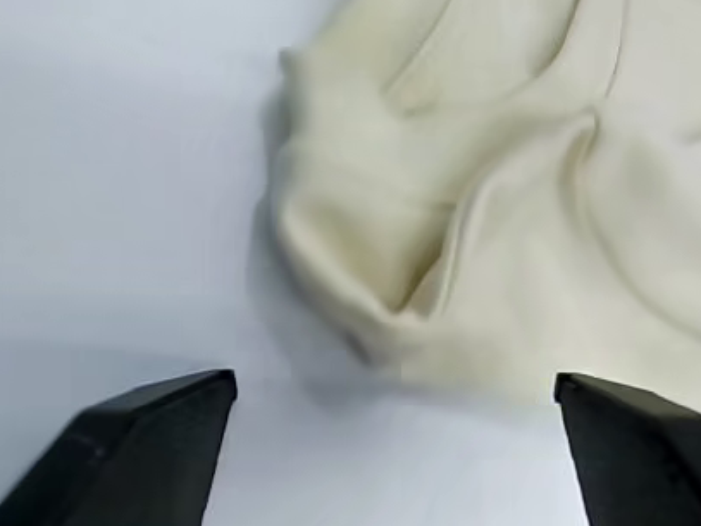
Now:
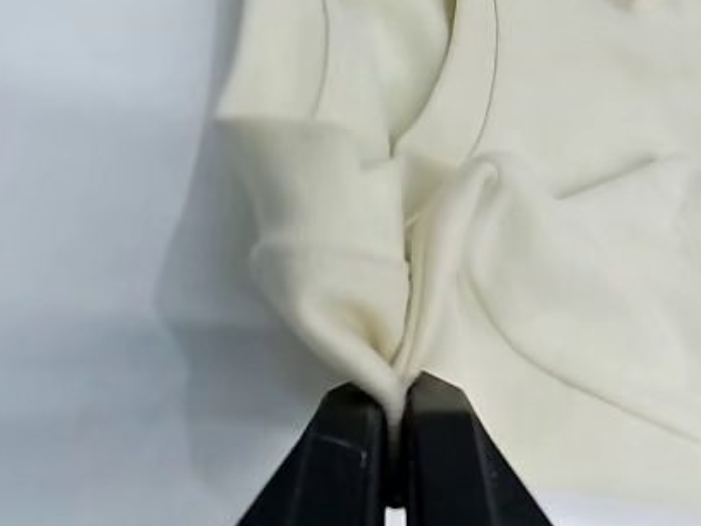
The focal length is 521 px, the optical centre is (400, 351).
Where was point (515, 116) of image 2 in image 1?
[666, 55]
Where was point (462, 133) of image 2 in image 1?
[621, 71]
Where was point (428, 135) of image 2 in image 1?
[591, 72]
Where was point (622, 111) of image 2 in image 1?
out of view
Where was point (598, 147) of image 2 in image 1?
out of view
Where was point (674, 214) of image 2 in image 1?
out of view
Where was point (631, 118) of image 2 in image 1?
out of view
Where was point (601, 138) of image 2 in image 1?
out of view
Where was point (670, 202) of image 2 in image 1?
out of view
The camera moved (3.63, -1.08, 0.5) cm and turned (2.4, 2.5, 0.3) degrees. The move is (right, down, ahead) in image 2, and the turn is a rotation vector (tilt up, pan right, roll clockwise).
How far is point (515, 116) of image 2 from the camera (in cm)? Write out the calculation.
Same point in image 1: (666, 55)
Lens distortion: small
Corrected for the turn = (666, 55) rotated by (-2.4, -2.5, -0.3) degrees = (631, 88)
Parallax in x = 631 - 515 = 116 px
Pixels from centre = 631 - 400 = 231 px
Depth = (focal length * move right - pixels from centre * move ahead) / parallax = (521 * 3.63 - 231 * 0.5) / 116 = (1891.23 - 115.5) / 116 = 1775.73 / 116 = 15.3 cm
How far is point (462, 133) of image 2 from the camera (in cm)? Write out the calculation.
Same point in image 1: (621, 71)
Lens distortion: small
Corrected for the turn = (621, 71) rotated by (-2.4, -2.5, -0.3) degrees = (589, 102)
Parallax in x = 589 - 462 = 127 px
Pixels from centre = 589 - 400 = 189 px
Depth = (focal length * move right - pixels from centre * move ahead) / parallax = (521 * 3.63 - 189 * 0.5) / 127 = (1891.23 - 94.5) / 127 = 1796.73 / 127 = 14.1 cm
